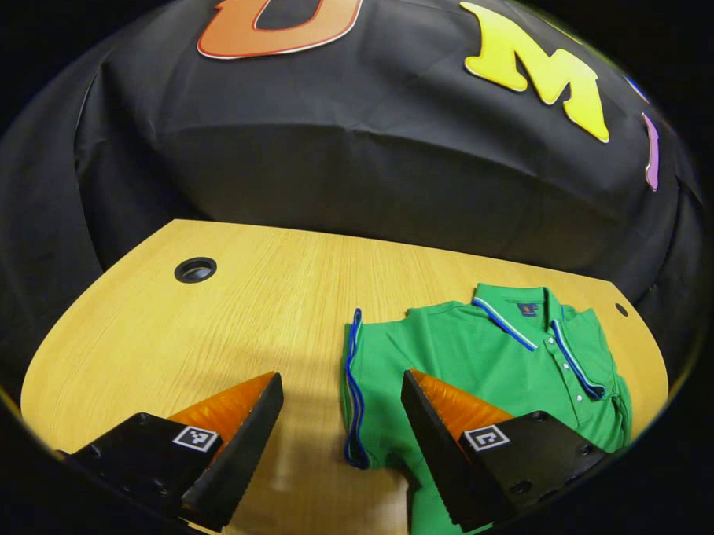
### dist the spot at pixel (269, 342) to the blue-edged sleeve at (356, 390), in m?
0.080 m

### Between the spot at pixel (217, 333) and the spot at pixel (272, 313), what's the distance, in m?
0.054 m

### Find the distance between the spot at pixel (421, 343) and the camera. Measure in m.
0.202 m

